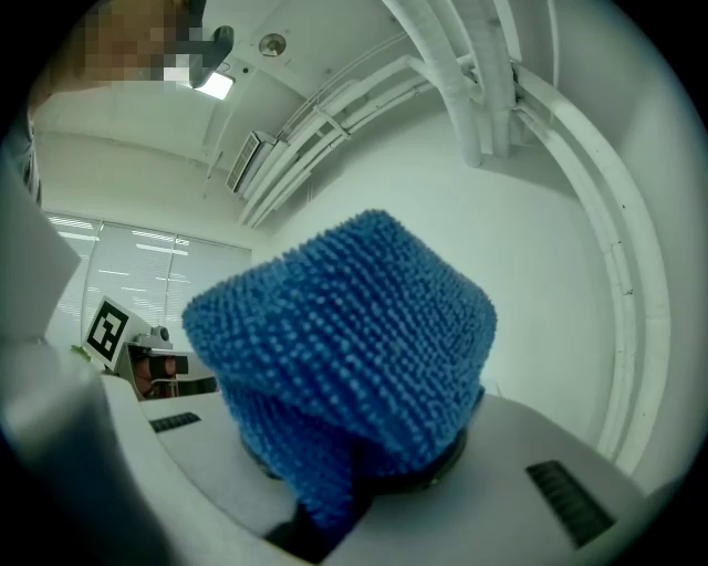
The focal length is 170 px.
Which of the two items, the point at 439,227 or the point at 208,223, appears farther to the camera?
the point at 208,223

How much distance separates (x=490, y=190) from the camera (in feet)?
2.399

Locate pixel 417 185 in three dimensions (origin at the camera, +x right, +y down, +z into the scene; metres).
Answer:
(0.436, -0.672, 1.034)

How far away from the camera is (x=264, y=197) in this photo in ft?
6.177

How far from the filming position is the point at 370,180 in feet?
4.319

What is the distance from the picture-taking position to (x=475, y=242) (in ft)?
2.569

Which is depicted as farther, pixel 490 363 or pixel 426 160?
pixel 426 160

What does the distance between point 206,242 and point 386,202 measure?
2267 mm

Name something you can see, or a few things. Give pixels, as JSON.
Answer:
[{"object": "cloth", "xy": [342, 359]}]

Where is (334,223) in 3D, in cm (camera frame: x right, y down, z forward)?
(-19.4, -54.5, 153.0)

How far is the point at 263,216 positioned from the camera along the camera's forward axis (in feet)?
6.886

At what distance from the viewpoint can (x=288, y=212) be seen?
223.8 centimetres

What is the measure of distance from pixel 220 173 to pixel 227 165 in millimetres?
273

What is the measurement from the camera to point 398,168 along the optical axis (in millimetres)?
1145

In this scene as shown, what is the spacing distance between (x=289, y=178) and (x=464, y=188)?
1.676 meters

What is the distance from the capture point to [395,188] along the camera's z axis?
1147 mm

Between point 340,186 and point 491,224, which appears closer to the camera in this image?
point 491,224

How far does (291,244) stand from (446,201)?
1761mm
